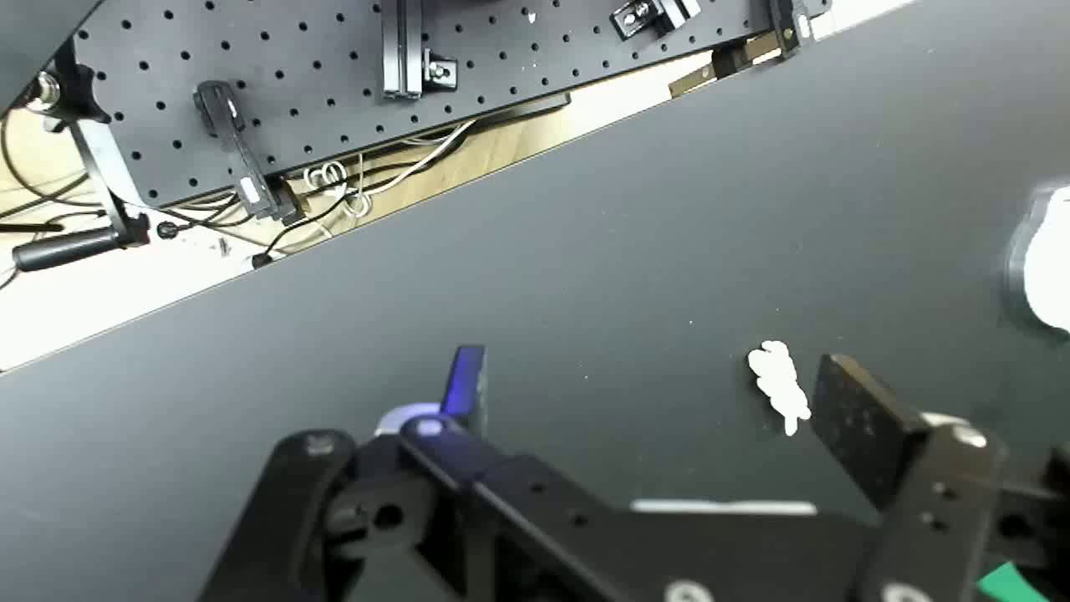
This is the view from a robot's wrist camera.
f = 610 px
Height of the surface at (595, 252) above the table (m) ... 0.00
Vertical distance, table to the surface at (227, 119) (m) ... 0.03
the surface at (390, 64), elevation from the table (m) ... 0.03
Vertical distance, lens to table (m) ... 0.55
